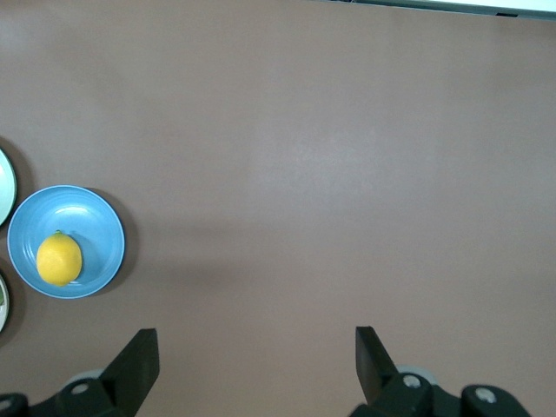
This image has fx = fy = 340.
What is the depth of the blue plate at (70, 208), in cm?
57.2
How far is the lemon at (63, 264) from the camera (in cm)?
53.1
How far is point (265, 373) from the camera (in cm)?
61.9
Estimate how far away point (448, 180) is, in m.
0.60
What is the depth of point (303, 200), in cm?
60.2
